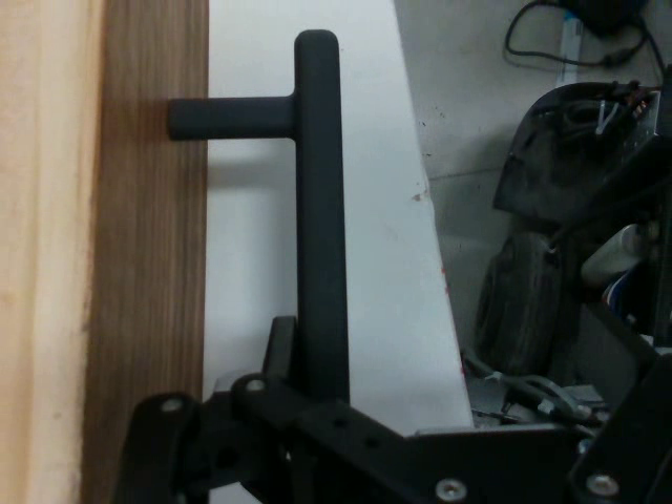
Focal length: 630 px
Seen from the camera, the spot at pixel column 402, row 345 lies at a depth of 24.7 centimeters.
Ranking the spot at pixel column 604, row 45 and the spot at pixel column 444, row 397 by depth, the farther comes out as the spot at pixel column 604, row 45.
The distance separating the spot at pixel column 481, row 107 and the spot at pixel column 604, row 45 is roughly 18.6 centimeters.
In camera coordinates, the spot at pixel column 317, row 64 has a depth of 19.5 centimeters.
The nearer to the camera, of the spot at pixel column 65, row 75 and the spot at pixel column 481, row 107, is the spot at pixel column 65, row 75.
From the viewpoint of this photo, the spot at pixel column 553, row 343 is 62.4 centimeters away.
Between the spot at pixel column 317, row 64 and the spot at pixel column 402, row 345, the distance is 11.2 centimeters.
